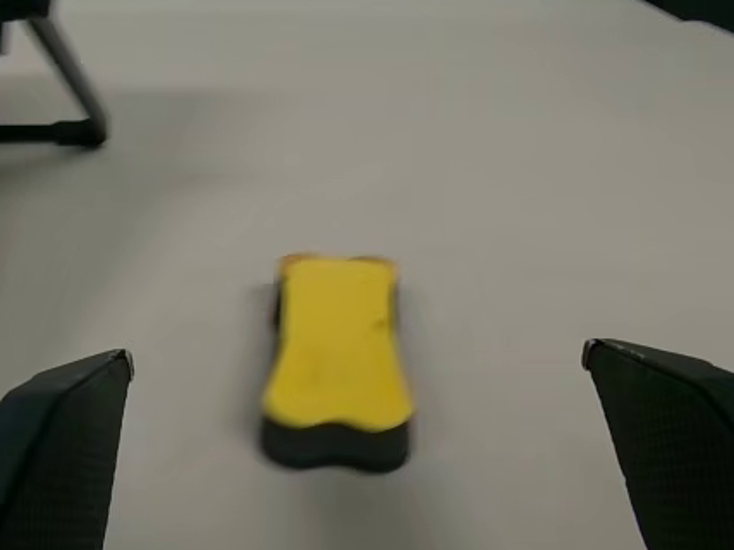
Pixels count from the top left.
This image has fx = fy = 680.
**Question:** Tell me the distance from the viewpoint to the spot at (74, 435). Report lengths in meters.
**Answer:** 0.074

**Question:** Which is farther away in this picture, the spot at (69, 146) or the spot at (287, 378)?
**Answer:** spot at (69, 146)

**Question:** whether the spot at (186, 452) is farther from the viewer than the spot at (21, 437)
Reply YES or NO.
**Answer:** YES.

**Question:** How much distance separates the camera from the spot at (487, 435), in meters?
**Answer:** 0.183

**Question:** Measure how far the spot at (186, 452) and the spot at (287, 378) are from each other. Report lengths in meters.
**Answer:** 0.033

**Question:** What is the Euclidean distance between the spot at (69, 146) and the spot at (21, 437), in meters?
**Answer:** 0.243

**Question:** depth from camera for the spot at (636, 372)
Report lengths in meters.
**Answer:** 0.094

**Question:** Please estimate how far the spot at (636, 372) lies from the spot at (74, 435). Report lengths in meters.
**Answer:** 0.072

